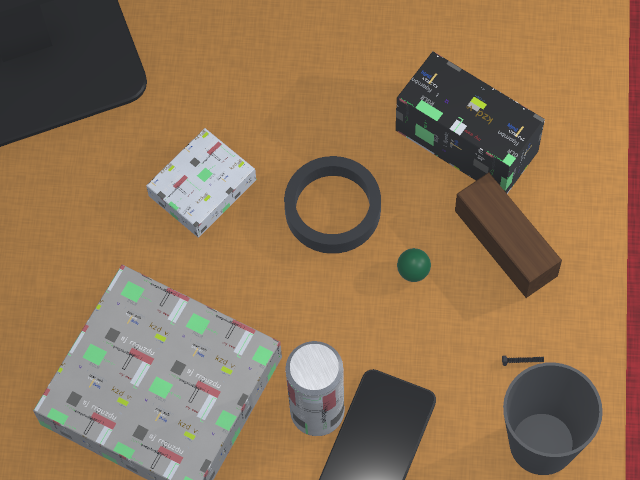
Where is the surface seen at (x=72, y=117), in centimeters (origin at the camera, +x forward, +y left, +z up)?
(195.9, 25.9, 12.8)

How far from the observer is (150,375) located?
1.807 meters

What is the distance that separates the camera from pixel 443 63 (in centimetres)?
190.0

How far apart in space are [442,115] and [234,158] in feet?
0.716

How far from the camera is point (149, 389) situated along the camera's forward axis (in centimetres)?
180.1

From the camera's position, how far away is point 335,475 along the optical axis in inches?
71.03

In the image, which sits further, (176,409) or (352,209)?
(352,209)

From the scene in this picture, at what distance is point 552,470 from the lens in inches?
70.21

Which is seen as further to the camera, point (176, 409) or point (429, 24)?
point (429, 24)

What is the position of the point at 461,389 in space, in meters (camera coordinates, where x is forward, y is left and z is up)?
(1.844, -0.140, -0.147)

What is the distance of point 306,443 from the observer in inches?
71.88

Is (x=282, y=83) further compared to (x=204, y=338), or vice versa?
(x=282, y=83)

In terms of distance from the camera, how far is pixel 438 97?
1885 millimetres

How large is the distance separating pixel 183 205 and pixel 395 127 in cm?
23.8

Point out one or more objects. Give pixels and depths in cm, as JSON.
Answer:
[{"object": "can", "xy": [315, 388], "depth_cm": 170.7}, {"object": "block", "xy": [507, 235], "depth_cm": 185.8}]

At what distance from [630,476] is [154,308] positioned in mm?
1145

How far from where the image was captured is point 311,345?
1.723m

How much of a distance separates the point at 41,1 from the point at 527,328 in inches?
23.23
